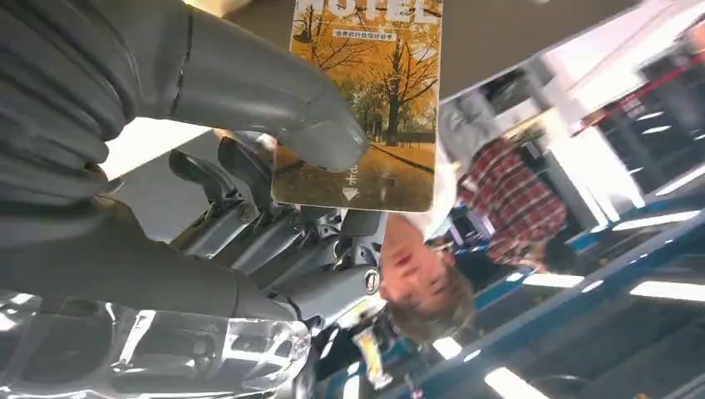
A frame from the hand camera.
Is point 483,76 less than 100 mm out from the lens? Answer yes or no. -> No.
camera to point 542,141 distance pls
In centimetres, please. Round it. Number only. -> 286
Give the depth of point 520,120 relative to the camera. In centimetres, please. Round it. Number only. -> 267
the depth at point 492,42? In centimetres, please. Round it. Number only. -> 33
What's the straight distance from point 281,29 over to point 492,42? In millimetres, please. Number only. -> 214
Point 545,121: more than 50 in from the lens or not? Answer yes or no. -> Yes.
